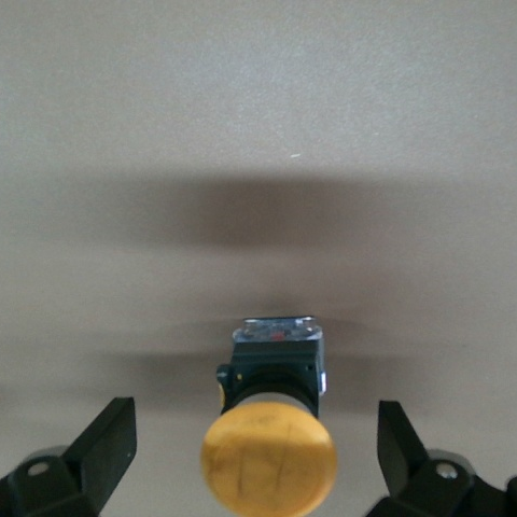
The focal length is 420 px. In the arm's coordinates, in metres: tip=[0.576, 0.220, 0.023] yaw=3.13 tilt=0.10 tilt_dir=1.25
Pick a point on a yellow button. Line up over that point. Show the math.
Yellow button: at (269, 463)
Spot straight below the gripper: (260, 411)
Offset right in the image ≈ 0.008 m
Offset up in the image ≈ 0.017 m, after correcting for the viewing angle (in raw pixels, the point is below the landing spot)
Image right, in the arm's axes = (cos(yaw), sin(yaw)) = (cos(3.13), sin(3.13)) = (-1.000, 0.012)
Image up, in the arm's axes = (-sin(yaw), cos(yaw)) = (-0.012, -1.000)
Move = offset right × image right + offset up × image up = 0.008 × (-1.000, 0.012) + 0.017 × (-0.012, -1.000) = (-0.008, -0.017) m
Target = tip + move = (0.576, 0.220) + (-0.008, -0.017) = (0.568, 0.203) m
Distance to move = √((-0.008)² + (-0.017)²) = 0.019 m
Lined up to begin with (within 0.02 m)? 0.019 < 0.02, so yes
